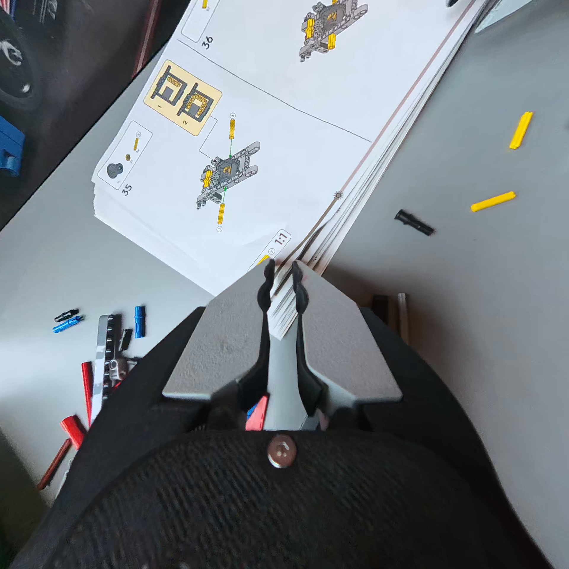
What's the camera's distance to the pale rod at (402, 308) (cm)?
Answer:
14.7 cm
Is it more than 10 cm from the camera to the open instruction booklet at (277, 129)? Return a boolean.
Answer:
true
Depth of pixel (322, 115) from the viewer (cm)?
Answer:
17.0 cm
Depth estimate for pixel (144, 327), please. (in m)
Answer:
0.182 m
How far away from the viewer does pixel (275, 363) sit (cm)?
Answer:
16.2 cm
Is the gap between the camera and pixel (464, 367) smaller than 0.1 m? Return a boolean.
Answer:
false
